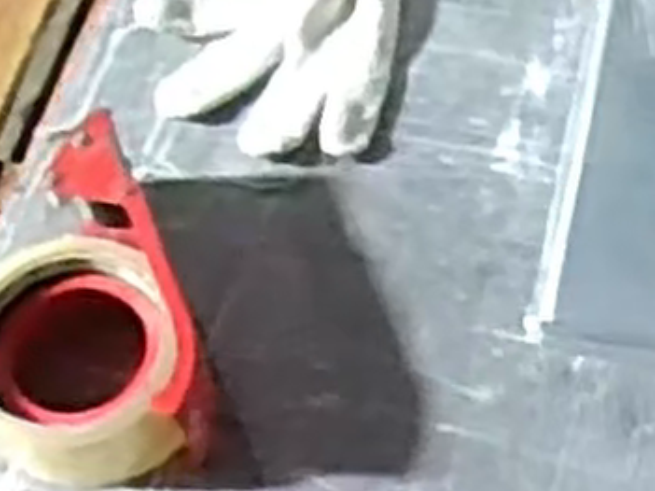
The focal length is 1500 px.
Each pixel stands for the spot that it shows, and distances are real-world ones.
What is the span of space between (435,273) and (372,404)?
0.07 m

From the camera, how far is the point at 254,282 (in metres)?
0.66

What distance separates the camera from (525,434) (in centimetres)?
61.8

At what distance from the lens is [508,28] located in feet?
2.37

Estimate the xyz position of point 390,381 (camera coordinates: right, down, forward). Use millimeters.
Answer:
(27, 58, 633)

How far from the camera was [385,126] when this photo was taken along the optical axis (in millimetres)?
692

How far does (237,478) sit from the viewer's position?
62.2cm

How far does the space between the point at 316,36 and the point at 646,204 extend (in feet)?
0.59

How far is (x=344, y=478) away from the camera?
1.992 feet

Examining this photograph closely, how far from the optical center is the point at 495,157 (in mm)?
685

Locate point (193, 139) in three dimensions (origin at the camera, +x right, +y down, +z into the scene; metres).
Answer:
(-0.061, -0.048, 0.708)

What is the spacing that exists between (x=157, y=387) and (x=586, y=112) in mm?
229

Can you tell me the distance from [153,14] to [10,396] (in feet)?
0.70

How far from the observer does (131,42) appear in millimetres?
728

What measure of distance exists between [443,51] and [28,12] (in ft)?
2.48

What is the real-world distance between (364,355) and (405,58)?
0.16 meters

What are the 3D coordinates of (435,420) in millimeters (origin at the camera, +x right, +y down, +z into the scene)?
(45, 73, 623)

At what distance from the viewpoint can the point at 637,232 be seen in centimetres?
63.0
